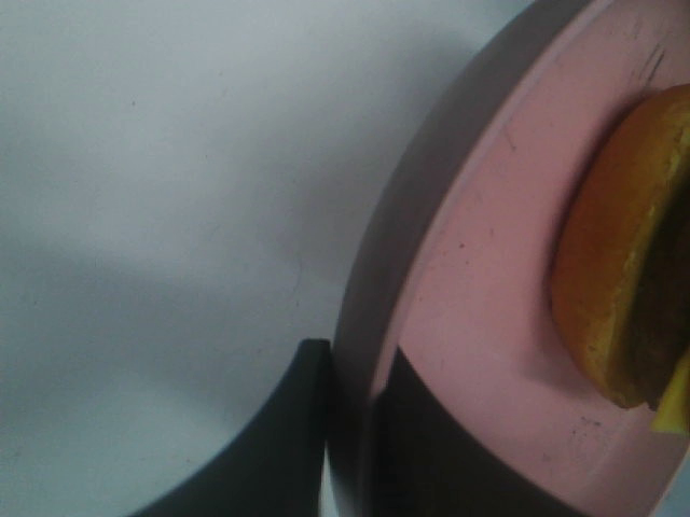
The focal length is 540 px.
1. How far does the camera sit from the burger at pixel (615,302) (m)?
Depth: 0.130 m.
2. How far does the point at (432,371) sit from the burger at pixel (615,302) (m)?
My estimate is 0.047 m.
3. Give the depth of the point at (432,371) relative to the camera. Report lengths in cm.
Roughly 12.7 cm from the viewpoint.
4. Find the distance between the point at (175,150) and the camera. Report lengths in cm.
19.0 cm or so.
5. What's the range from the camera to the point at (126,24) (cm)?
That's 16.6 cm.
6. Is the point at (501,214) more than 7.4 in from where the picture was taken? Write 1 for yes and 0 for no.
0
